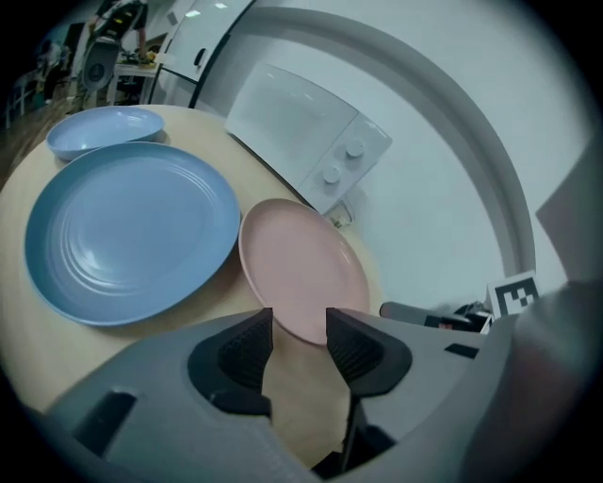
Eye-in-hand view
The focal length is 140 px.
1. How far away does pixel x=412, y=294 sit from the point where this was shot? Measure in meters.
Approximately 0.74 m.
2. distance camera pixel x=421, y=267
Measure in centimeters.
Somewhere near 66 cm.
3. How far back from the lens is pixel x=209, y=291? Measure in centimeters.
13 cm, roughly.
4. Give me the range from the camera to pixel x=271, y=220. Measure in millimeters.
It's about 231 mm away.
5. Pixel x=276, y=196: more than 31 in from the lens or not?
No
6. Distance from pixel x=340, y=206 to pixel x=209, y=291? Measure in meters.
Best guess: 0.58 m.
